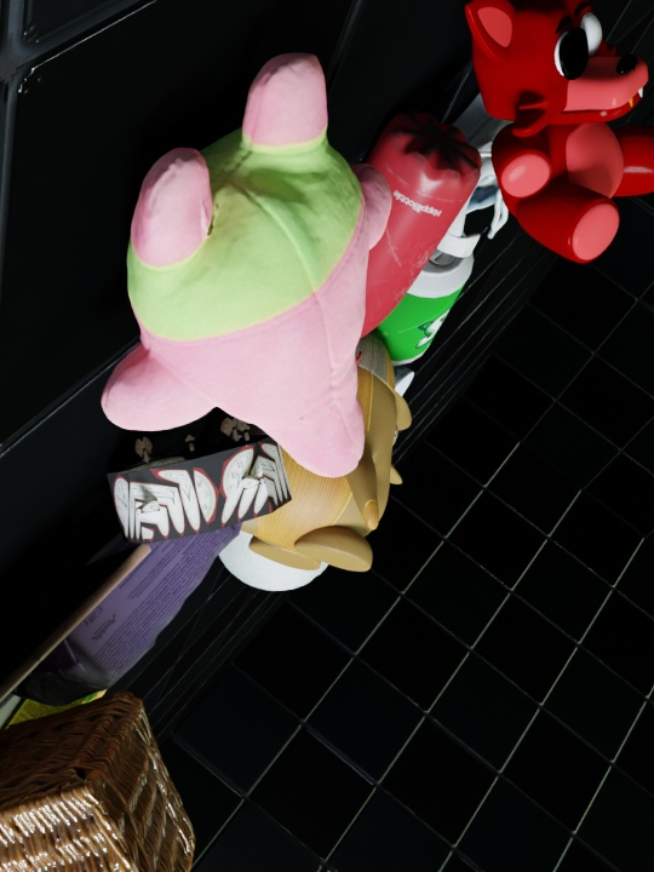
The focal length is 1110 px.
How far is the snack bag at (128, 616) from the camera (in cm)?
81.3
